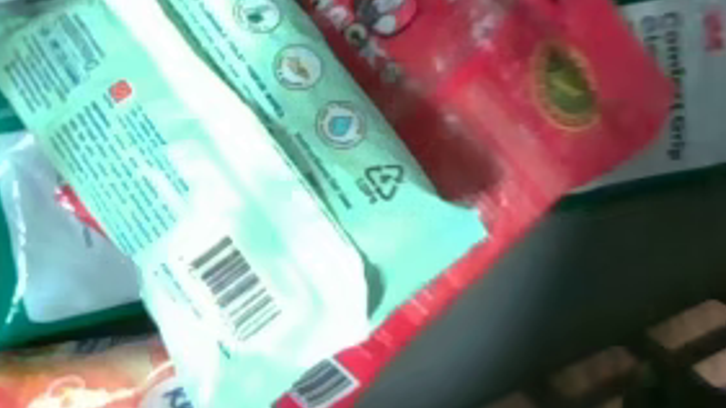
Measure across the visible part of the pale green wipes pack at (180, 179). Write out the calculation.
True size ≈ 4.6 cm
Edges: (103, 227), (261, 129)
Size in pixels = √((261 − 103)² + (227 − 129)²) = 186 px
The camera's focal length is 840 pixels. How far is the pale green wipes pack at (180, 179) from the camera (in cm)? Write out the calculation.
Depth = focal length × true size ÷ size in pixels = 840 × 4.6 ÷ 186 = 20.8 cm
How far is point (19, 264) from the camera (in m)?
0.26
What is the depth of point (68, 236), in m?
0.26
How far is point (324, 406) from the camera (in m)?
0.25
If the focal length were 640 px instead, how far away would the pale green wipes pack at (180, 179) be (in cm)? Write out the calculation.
Depth = focal length × true size ÷ size in pixels = 640 × 4.6 ÷ 186 = 15.8 cm
